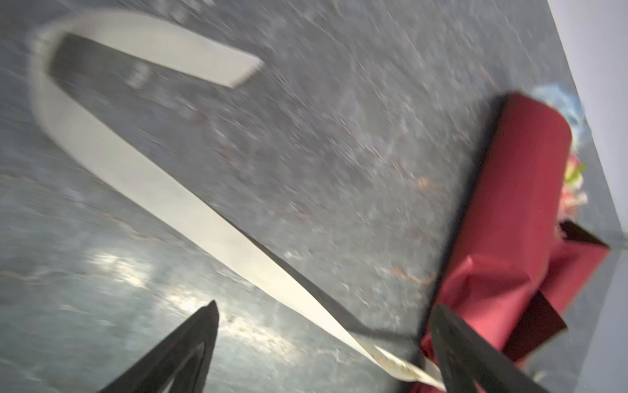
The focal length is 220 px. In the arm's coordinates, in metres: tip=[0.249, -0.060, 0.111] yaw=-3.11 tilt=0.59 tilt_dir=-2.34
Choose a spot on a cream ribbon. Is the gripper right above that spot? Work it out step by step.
Cream ribbon: at (142, 36)
Going straight down, the gripper lands at: (262, 250)
Gap right in the image ≈ -0.076 m
Gap up in the image ≈ 0.142 m
Image right, in the arm's axes = (cos(yaw), sin(yaw)) = (cos(-3.11), sin(-3.11)) = (-1.000, -0.032)
Image up, in the arm's axes = (-sin(yaw), cos(yaw)) = (0.032, -1.000)
Move = gap right · image right + gap up · image up = -0.076 · (-1.000, -0.032) + 0.142 · (0.032, -1.000) = (0.081, -0.140) m
Goal = tip + move = (0.249, -0.060) + (0.081, -0.140) = (0.330, -0.200) m
Length of the move = √(0.081² + (-0.140)²) = 0.162 m
Lined up (within 0.02 m)? 0.162 ≥ 0.02, so no
